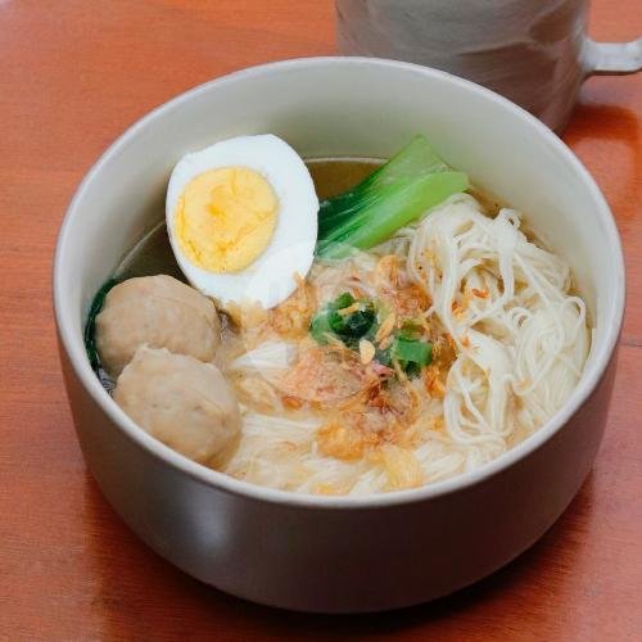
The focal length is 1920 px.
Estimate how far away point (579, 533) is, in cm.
57.1
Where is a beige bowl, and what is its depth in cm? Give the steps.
Pixel: (308, 524)
Edges: (324, 609), (358, 58)
Span in the image = sqrt((358 - 324)^2 + (609 - 58)^2) = 552 px
Real span ≈ 15.4 cm
Depth = focal length * real span / span in the image = 1920 * 15.4 / 552 = 53.6 cm
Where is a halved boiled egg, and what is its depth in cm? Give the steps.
Pixel: (243, 220)
Edges: (236, 138), (251, 301)
Span in the image = sqrt((251 - 236)^2 + (301 - 138)^2) = 164 px
Real span ≈ 5.4 cm
Depth = focal length * real span / span in the image = 1920 * 5.4 / 164 = 63.2 cm
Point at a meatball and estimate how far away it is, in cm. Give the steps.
Pixel: (180, 403)
Edges: (126, 366), (235, 442)
Span in the image = sqrt((235 - 126)^2 + (442 - 366)^2) = 133 px
Real span ≈ 3.8 cm
Depth = focal length * real span / span in the image = 1920 * 3.8 / 133 = 54.9 cm
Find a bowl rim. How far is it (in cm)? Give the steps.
Pixel: (338, 500)
Edges: (57, 315), (623, 303)
Span in the image = sqrt((623 - 57)^2 + (315 - 303)^2) = 566 px
Real span ≈ 15.1 cm
Depth = focal length * real span / span in the image = 1920 * 15.1 / 566 = 51.2 cm
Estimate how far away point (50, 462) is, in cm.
59.4
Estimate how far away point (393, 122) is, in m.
0.636
